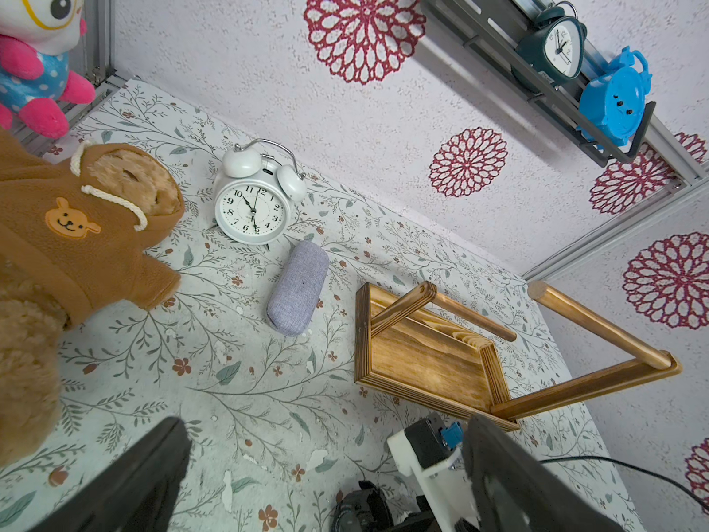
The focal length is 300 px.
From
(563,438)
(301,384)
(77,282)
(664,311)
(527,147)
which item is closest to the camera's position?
(77,282)

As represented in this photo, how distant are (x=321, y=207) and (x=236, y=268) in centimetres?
22.7

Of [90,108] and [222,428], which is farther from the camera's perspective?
[90,108]

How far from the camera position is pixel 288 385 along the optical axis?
0.353m

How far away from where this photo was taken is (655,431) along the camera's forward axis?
0.698m

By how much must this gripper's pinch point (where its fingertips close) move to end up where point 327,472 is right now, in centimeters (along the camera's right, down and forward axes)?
(-2.4, 16.3, 23.1)

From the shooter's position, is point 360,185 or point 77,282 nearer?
point 77,282

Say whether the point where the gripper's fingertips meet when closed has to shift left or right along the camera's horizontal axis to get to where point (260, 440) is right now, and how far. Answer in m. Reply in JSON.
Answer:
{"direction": "left", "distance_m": 0.092}

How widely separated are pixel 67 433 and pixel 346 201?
1.709 feet

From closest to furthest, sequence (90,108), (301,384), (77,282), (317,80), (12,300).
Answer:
1. (12,300)
2. (77,282)
3. (301,384)
4. (90,108)
5. (317,80)

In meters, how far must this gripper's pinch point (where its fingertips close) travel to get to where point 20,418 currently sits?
0.199

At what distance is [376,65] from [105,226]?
490 millimetres

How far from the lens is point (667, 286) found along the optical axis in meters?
0.751

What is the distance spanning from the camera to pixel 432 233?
75.5cm

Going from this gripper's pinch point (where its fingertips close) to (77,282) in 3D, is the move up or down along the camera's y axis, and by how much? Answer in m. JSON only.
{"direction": "up", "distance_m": 0.037}

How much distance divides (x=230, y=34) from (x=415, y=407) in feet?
2.078

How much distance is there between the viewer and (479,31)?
1.357 feet

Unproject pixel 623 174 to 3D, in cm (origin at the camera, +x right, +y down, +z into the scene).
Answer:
(61.4, -19.7, 73.2)

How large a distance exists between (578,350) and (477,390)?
1.670 feet

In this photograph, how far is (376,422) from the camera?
392 mm

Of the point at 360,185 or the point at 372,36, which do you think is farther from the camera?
the point at 360,185

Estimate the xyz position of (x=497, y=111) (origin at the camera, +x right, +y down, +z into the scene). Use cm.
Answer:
(27.8, -28.4, 60.4)

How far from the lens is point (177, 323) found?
0.319 meters

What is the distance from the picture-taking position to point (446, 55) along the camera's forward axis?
529mm

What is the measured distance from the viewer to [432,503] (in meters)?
0.235

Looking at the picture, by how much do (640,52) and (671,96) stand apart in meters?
0.144

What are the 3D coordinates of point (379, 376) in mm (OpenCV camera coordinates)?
(31, 138, 399)
